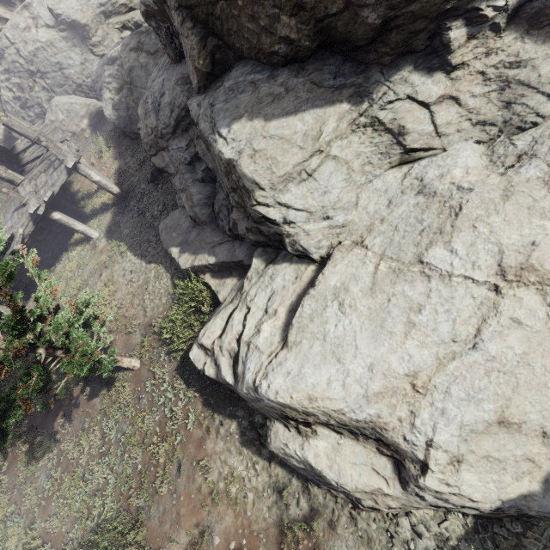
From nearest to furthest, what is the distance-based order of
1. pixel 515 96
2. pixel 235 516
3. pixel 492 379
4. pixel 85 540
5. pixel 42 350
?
pixel 492 379, pixel 515 96, pixel 235 516, pixel 42 350, pixel 85 540

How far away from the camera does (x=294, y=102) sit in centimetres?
479

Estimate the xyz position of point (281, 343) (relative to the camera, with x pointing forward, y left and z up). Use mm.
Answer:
(4457, -104, -1107)

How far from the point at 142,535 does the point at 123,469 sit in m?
1.59

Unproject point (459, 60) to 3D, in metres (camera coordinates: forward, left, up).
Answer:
(4.18, -2.80, 3.26)

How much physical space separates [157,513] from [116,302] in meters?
6.28

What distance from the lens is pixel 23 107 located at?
62.6ft

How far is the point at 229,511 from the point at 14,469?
8.78 metres

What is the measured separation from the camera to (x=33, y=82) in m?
18.3

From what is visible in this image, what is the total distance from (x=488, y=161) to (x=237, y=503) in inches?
295

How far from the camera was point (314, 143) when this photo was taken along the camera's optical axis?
4.68 metres

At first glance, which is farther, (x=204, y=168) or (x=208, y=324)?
(x=204, y=168)

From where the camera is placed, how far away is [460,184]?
402cm

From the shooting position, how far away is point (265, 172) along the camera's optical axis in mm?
4734

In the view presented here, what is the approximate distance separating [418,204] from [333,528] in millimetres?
5435

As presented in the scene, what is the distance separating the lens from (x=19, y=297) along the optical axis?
15.5 feet

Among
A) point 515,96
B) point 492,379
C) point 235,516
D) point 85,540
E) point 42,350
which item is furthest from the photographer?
point 85,540

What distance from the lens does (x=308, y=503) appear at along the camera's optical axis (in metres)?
4.86

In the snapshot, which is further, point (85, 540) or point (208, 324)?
point (85, 540)

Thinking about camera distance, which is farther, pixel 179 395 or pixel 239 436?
pixel 179 395

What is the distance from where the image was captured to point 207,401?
260 inches

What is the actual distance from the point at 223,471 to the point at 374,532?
3017mm

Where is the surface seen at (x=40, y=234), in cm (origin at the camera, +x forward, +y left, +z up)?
(1307, 1113, 194)
